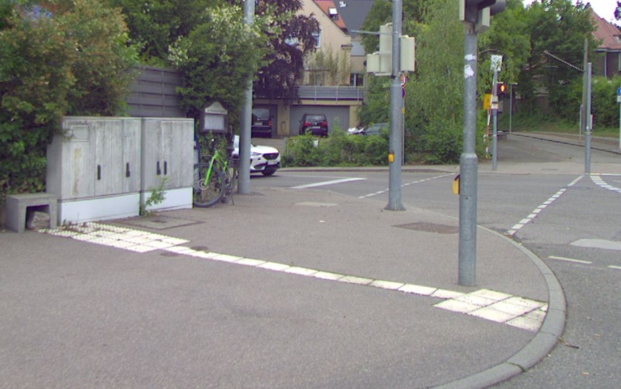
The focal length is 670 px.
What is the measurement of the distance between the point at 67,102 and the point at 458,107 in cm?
2116

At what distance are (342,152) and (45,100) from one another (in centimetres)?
2151

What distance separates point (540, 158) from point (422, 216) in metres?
18.2

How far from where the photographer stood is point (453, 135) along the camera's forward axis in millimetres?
26298

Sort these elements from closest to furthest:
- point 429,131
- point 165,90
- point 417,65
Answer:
point 165,90 → point 417,65 → point 429,131

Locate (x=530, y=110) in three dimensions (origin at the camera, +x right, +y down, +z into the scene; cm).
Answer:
(2344, -888, 7459)

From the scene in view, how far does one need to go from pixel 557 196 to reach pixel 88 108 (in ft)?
33.7

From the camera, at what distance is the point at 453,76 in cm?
2756

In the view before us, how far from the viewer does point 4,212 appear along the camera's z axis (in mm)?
8091

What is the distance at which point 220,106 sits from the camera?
38.8 ft

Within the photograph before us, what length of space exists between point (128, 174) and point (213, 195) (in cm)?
190

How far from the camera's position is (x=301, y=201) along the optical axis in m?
13.0

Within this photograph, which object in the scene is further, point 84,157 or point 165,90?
point 165,90

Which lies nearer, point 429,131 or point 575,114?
point 429,131

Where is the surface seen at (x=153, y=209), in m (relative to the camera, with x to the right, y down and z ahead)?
(-2.33, 0.22, 9.67)

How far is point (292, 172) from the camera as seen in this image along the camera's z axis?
83.3 feet

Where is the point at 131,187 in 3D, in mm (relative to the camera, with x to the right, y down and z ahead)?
(-2553, -90, 9285)

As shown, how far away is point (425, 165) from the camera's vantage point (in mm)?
24491

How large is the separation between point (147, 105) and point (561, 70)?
64.3m

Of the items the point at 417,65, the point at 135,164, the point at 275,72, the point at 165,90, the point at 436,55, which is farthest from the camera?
the point at 275,72

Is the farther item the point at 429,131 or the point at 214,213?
the point at 429,131

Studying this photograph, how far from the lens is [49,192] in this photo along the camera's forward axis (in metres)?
8.13

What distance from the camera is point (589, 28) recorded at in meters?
67.0
